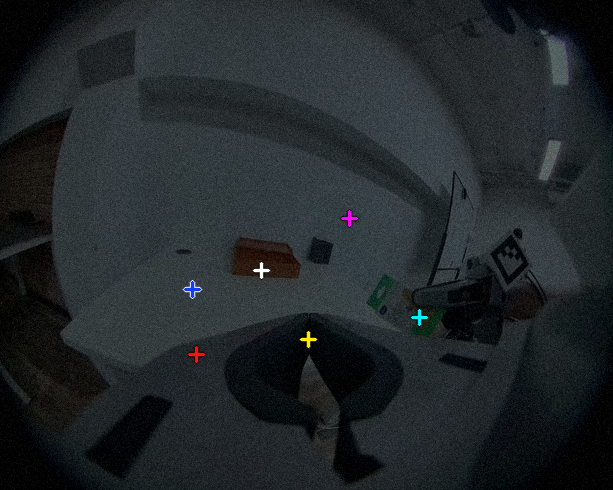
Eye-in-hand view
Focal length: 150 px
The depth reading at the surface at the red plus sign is 4.9 cm.
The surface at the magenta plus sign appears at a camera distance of 82.8 cm.
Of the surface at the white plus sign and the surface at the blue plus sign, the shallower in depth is the surface at the blue plus sign.
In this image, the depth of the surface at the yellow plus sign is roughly 9.9 cm.
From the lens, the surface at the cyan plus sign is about 18.4 cm away.
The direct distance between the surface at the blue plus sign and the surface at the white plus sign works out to 21.3 cm.
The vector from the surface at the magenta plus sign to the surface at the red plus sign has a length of 86.1 cm.
